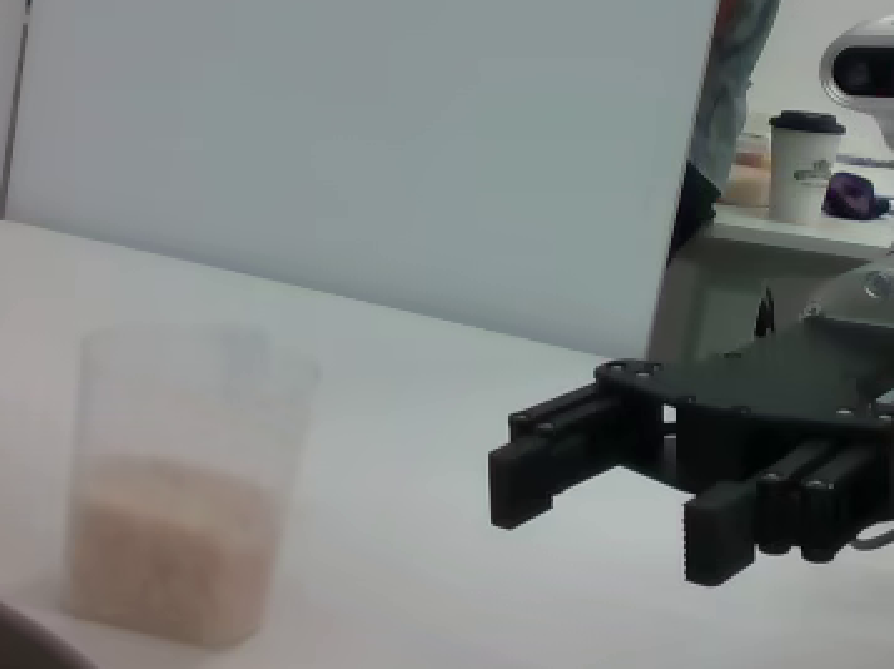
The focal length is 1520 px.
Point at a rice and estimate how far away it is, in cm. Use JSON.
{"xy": [174, 537], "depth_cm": 42.7}
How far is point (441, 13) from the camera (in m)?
0.833
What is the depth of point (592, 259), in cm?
83.3
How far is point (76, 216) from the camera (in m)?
0.904
